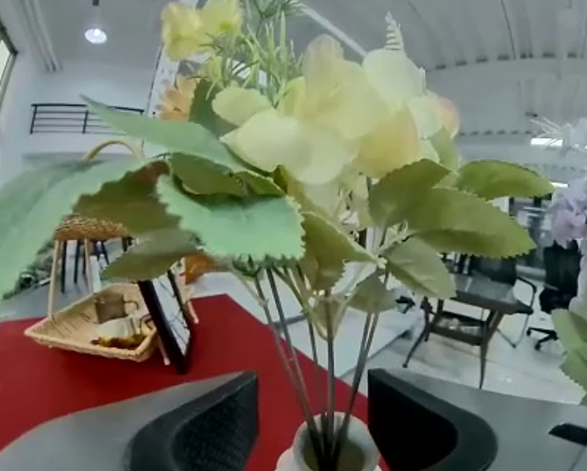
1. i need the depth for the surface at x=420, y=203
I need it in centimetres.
8.5 cm
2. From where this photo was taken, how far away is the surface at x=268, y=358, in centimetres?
31.8 cm
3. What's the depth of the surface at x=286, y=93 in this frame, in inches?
3.2 in
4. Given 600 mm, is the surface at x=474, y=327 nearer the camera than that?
no
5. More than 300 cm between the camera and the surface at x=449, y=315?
no
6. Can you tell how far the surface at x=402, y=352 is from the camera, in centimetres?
145.3 cm
